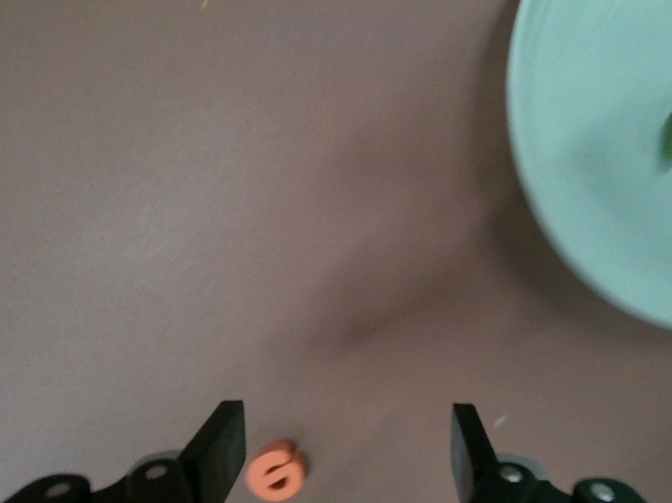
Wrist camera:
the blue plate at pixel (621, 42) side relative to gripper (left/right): Right
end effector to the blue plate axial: 40 mm
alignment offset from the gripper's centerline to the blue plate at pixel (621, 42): Right: 109 mm, up: 142 mm
